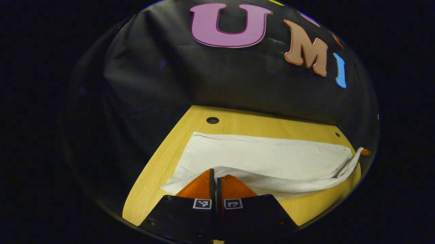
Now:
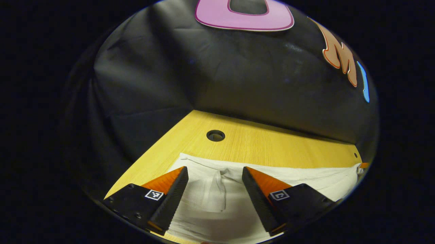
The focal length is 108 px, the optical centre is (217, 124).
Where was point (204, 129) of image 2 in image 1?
[203, 118]
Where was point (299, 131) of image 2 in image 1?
[275, 115]
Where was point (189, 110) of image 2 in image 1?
[189, 105]
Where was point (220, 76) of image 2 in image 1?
[212, 80]
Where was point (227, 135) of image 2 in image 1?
[220, 119]
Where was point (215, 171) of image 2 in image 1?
[217, 141]
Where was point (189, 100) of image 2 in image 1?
[189, 98]
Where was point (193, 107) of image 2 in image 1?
[192, 103]
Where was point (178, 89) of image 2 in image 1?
[181, 90]
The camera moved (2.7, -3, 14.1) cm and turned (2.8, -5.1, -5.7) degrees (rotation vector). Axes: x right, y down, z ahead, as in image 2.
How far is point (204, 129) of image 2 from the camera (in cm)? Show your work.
Same point in image 1: (203, 118)
Lens distortion: small
With the camera's turn undone = (203, 118) rotated by (-2.8, 5.1, 5.7) degrees = (213, 122)
Shift in x = 213 - 204 = 9 px, too small to triangulate
Depth: about 32.3 cm
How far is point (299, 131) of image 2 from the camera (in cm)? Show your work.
Same point in image 1: (275, 115)
Lens distortion: too large to triangulate
Depth: about 33.5 cm
